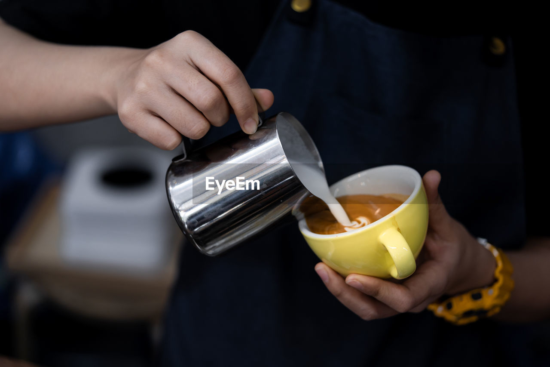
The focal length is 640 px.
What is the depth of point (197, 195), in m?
0.437
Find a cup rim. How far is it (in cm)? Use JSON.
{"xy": [395, 211], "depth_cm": 41.6}
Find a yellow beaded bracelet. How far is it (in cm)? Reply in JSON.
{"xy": [479, 296], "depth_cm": 52.9}
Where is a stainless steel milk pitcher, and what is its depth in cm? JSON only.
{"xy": [239, 184], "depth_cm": 43.3}
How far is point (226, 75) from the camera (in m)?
0.403
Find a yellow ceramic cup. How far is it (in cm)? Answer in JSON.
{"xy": [381, 233], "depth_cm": 41.4}
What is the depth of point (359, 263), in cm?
43.0
